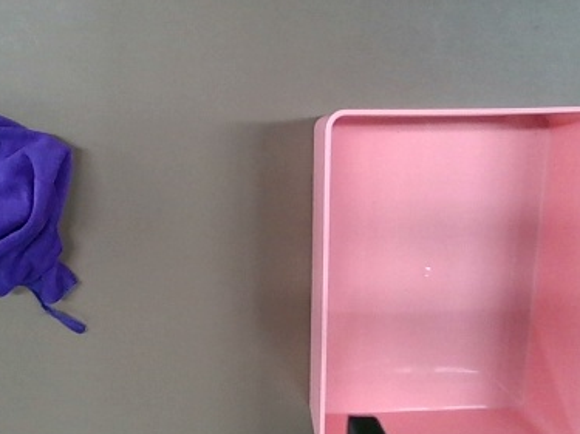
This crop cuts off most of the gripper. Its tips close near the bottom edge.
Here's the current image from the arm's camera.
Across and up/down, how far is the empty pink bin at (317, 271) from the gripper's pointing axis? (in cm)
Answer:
It's 10.4 centimetres to the right and 3.6 centimetres down in the gripper's frame.
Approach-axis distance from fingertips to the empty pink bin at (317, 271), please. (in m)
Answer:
Approximately 0.359 metres.
